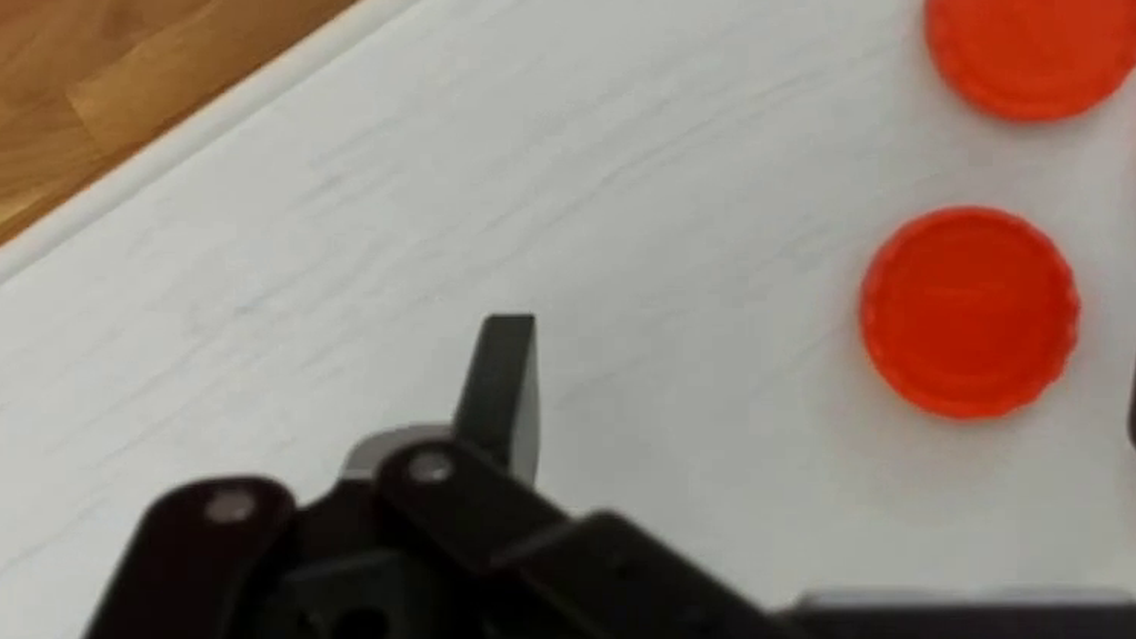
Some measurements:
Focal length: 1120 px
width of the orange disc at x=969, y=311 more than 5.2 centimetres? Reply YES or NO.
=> NO
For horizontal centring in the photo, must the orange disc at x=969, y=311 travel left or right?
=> Left
